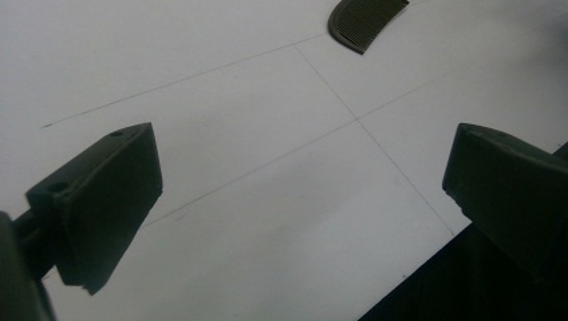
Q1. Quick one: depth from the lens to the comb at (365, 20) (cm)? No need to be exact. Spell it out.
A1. twenty-eight centimetres

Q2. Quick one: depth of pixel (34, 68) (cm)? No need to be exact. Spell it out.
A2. twenty centimetres

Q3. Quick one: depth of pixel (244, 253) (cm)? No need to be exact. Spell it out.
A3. seventeen centimetres

